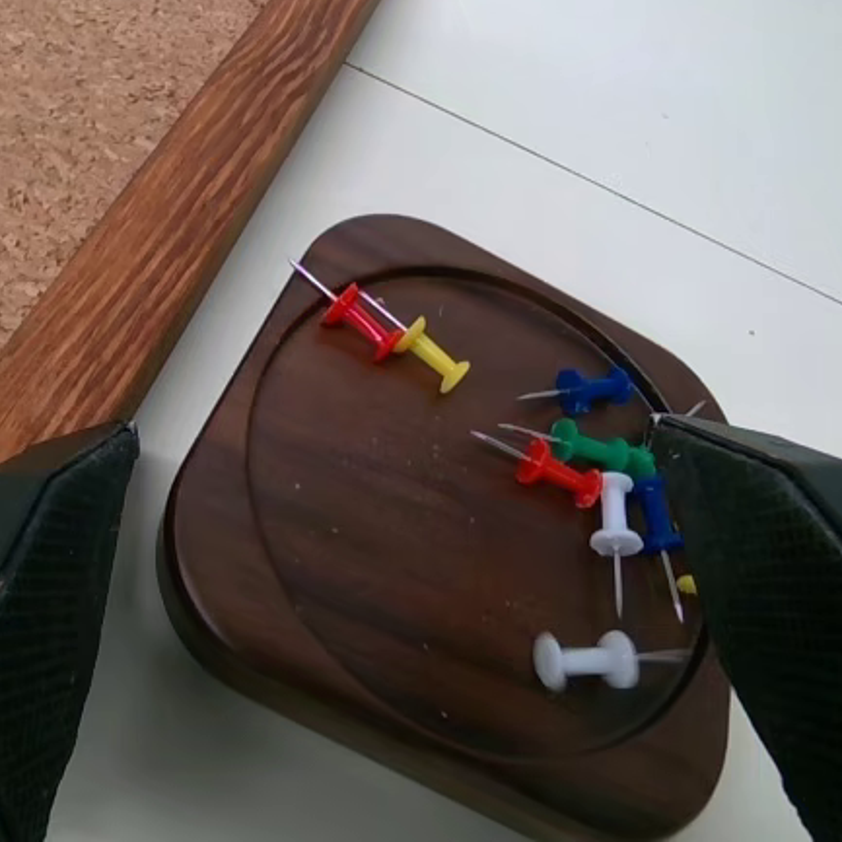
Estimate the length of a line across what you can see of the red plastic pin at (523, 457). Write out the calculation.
True size ≈ 2.3 cm
Endpoints: (470, 434), (599, 490)
Size in the image = √((599 − 470)² + (490 − 434)²) = 141 px
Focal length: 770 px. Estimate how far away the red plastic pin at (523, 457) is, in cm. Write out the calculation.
Depth = focal length × true size ÷ size in the image = 770 × 2.3 ÷ 141 = 12.6 cm
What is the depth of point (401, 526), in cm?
11.6
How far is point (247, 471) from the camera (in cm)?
11.2
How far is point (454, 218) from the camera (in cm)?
17.1
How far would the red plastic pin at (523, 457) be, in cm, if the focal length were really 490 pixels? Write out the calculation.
Depth = focal length × true size ÷ size in the image = 490 × 2.3 ÷ 141 = 8.0 cm
